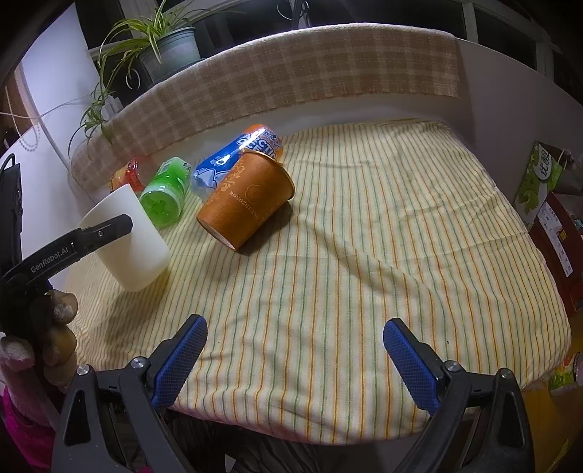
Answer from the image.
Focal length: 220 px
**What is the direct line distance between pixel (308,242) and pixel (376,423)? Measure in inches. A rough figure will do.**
7

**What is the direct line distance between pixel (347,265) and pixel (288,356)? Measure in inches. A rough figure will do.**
4

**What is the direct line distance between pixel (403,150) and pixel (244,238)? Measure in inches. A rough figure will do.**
10

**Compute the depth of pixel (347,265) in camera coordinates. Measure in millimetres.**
187

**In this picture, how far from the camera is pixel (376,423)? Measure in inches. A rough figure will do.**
4

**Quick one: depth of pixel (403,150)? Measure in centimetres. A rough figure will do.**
27

